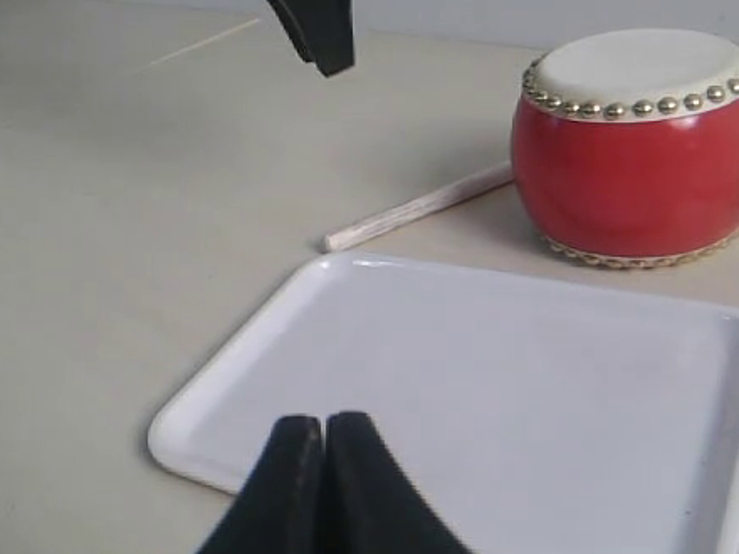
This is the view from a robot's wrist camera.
[INFO] true distance the spot at pixel column 316, row 99 to the spot at pixel column 610, row 242: 40.6 cm
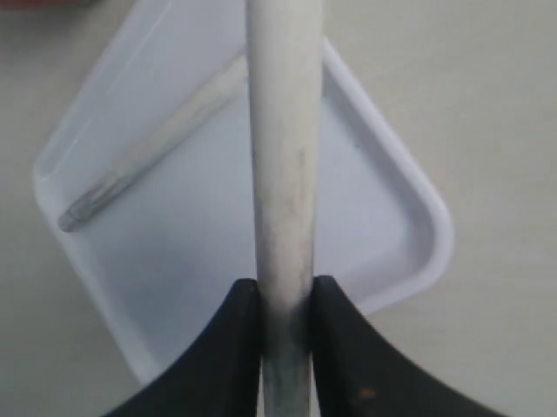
[INFO] true distance the spot at pixel column 26, row 76 to the spot at pixel column 109, row 393: 26.3 cm
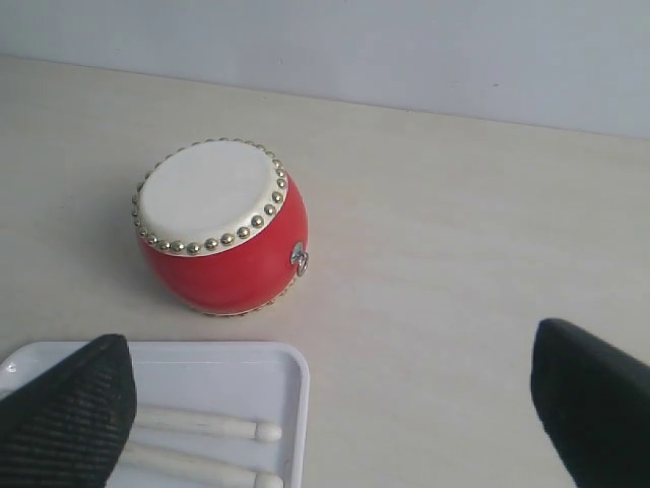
[INFO] true distance the spot at pixel column 317, row 454 to the spot at pixel column 500, row 420: 13.1 cm
